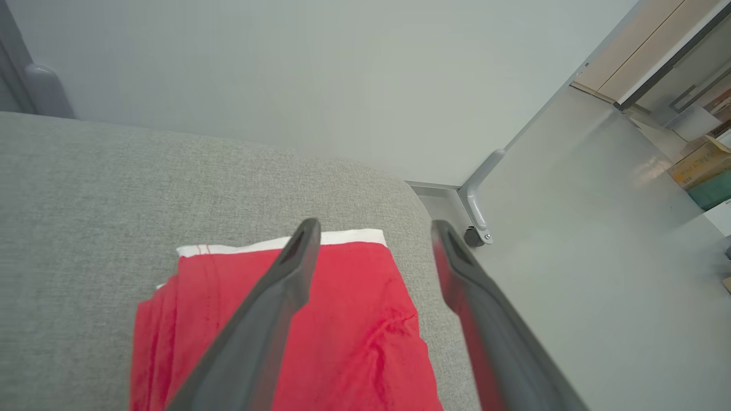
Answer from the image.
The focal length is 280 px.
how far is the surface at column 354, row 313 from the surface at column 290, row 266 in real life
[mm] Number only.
110
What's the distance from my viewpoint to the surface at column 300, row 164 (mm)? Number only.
294
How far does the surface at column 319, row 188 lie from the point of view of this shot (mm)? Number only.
278
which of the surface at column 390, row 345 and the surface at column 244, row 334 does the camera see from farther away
surface at column 390, row 345
